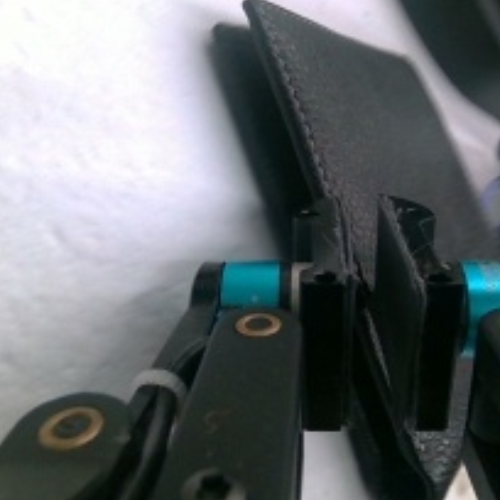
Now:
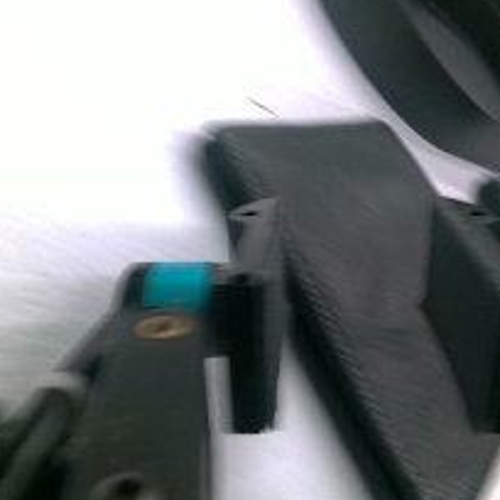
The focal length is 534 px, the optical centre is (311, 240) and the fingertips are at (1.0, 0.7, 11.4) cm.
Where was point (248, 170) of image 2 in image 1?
[286, 75]
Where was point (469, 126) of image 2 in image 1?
[496, 76]
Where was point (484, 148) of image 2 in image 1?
out of view
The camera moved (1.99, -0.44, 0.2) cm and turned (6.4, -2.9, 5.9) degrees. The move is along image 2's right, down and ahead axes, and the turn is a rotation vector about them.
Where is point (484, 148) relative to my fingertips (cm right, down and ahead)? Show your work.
Same point in image 1: out of view, so can't triangulate
Estimated depth: about 28.9 cm
Right of the camera = (x - centre x) * depth / focal length = (484 - 311) * 28.9 / 534 = 9.4 cm
Down from the camera = (y - centre y) * depth / focal length = (148 - 240) * 28.9 / 534 = -5.0 cm
Offset = (right, down, depth) - fingertips = (9.4, -5.0, 28.9) - (1.0, 0.7, 11.4) = (8.4, -5.7, 17.5) cm
Is that point where the fingertips would close? no
